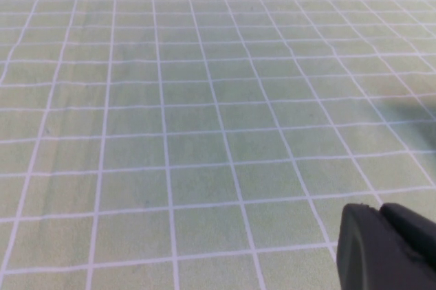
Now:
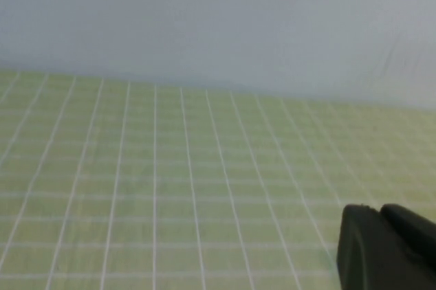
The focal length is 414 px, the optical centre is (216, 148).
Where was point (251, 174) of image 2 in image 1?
[271, 33]
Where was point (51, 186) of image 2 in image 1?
[35, 52]
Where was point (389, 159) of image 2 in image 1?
[432, 13]
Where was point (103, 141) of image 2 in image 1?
[93, 10]
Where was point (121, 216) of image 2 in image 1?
[120, 76]
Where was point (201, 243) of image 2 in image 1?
[218, 97]
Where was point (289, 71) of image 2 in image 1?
out of view
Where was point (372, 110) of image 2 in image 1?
out of view
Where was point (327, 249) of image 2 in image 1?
[371, 95]
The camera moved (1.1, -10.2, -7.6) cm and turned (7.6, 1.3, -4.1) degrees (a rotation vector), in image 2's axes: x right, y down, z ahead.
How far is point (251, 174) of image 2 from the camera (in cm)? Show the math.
Same point in image 1: (271, 33)
Lens distortion: small
With the camera's turn undone = (271, 33) rotated by (-7.6, -1.3, 4.1) degrees = (266, 94)
Disparity in y = 94 − 174 = -80 px
Pixels from centre = 94 − 148 = -54 px
Depth = (focal length × move down − pixels from centre × move ahead) / disparity = (414 × (-10.2) − (-54) × (-7.6)) / (-80) = (-4222.8 − 410.4) / (-80) = -4633.2 / (-80) = 57.9 cm
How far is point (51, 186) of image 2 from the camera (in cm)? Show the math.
Same point in image 1: (35, 52)
Lens distortion: small
With the camera's turn undone = (35, 52) rotated by (-7.6, -1.3, 4.1) degrees = (33, 95)
Disparity in y = 95 − 186 = -91 px
Pixels from centre = 95 − 148 = -53 px
Depth = (focal length × move down − pixels from centre × move ahead) / disparity = (414 × (-10.2) − (-53) × (-7.6)) / (-91) = (-4222.8 − 402.8) / (-91) = -4625.6 / (-91) = 50.8 cm
